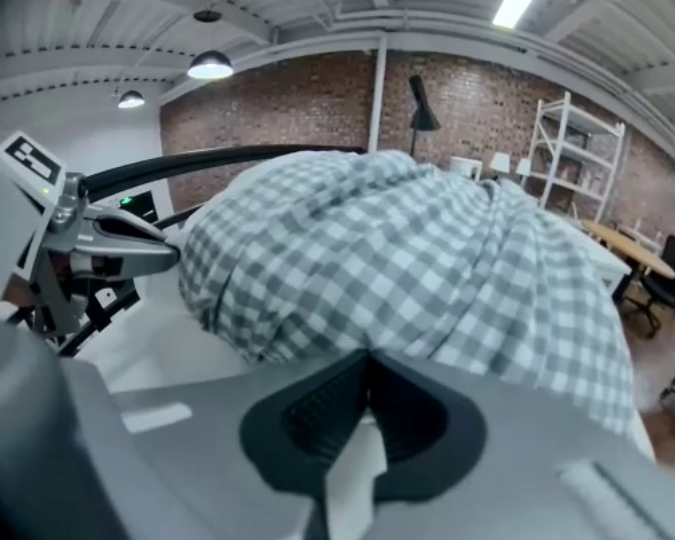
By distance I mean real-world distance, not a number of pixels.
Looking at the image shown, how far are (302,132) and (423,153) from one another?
73.73 inches

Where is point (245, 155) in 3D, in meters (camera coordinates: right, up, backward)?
(-0.478, 0.559, -0.897)

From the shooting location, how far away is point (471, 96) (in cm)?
166.1

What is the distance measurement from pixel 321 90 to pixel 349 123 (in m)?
0.698

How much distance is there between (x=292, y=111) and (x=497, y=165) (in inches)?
118.46

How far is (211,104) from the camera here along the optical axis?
3.084 meters

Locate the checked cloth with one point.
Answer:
[393, 255]

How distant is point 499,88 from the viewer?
1441 millimetres

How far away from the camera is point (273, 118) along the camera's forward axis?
282.1 cm

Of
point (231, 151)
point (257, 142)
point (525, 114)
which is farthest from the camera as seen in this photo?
point (257, 142)

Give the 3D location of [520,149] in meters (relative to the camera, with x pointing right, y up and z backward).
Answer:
(2.341, 1.572, -1.701)

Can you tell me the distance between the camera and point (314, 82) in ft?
7.545

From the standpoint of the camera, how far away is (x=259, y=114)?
2860mm

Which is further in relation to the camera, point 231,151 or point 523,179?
point 523,179

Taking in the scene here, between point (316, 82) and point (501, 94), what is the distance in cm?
259.5

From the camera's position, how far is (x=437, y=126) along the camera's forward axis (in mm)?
655

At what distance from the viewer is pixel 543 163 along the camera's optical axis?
1615 mm
